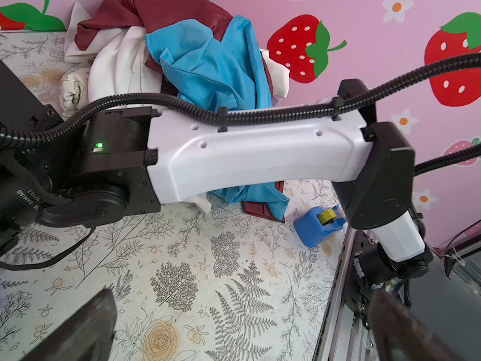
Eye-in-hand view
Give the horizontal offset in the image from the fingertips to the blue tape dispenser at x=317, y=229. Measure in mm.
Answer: Probably 134 mm right.
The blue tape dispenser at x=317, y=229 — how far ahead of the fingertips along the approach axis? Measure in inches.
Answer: 11.9 in from the fingertips.
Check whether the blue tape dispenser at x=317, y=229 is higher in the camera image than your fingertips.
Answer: Yes.
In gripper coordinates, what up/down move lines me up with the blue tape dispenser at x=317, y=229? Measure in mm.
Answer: Move the gripper 246 mm down.
